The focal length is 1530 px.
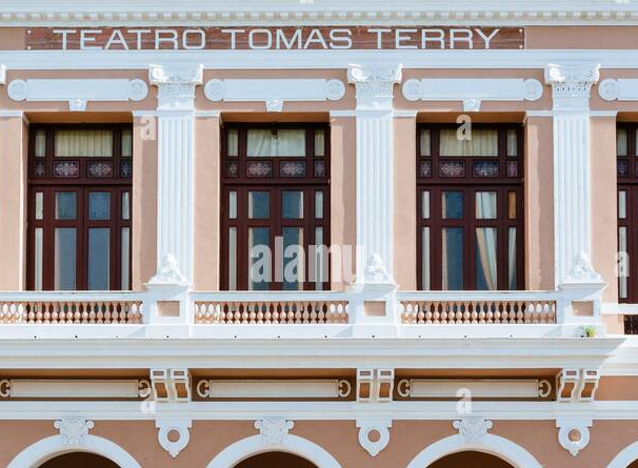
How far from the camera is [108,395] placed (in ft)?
84.3

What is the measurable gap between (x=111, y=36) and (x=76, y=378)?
5981 millimetres

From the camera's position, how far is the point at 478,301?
2567cm

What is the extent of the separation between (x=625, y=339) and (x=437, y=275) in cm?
356

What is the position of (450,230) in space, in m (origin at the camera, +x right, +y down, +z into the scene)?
(2.31, -0.05, 26.96)

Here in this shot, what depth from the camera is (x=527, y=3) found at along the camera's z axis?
86.7ft

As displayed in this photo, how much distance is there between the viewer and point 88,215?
88.8 ft

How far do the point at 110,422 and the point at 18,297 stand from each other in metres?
2.61

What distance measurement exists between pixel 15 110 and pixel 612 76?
10364 mm

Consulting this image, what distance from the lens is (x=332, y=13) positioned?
26.6m

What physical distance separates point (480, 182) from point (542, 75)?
84.3 inches

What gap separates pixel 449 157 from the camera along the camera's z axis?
88.9ft

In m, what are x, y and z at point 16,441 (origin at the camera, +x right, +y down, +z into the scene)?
(-5.14, 3.52, 25.72)

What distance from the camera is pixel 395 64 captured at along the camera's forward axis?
26.5 m

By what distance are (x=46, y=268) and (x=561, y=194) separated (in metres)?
9.08

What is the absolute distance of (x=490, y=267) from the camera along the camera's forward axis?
88.4 ft

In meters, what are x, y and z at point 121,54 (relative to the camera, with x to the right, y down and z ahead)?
(-3.42, -3.11, 26.63)

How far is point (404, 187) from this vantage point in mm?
26435
